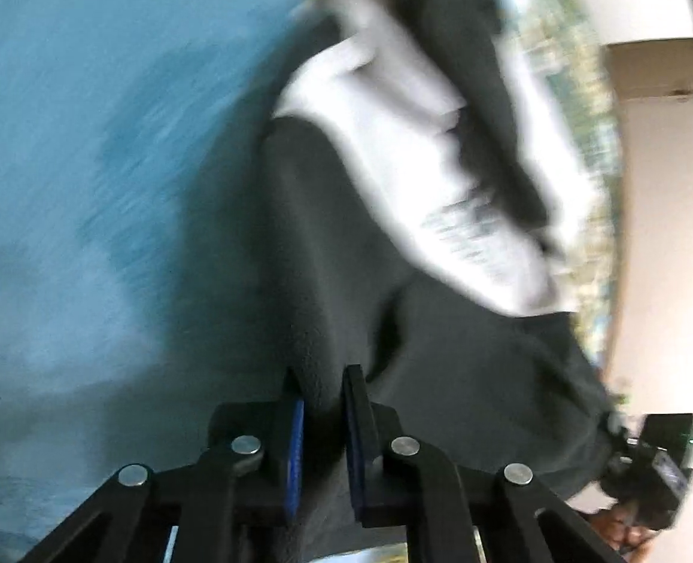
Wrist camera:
The distance between the lens and the spot at (60, 288) is 12cm.
Checking the spot at (22, 323) against the spot at (130, 146), the farther from the camera turns out to be the spot at (130, 146).
From the camera's viewpoint, the closer of the spot at (244, 466) and the spot at (373, 556) is the spot at (244, 466).
The camera sees the spot at (153, 158) at a depth of 15cm.
Taking depth into account, the spot at (264, 110) and the spot at (244, 466) are 17cm apart.
Measured in 3D, the distance from the spot at (373, 556) to the spot at (130, 146) is 36cm.
The distance from the camera to the spot at (264, 110) is 18cm.
The vector from the spot at (153, 158) to the spot at (22, 323) has a length of 10cm.
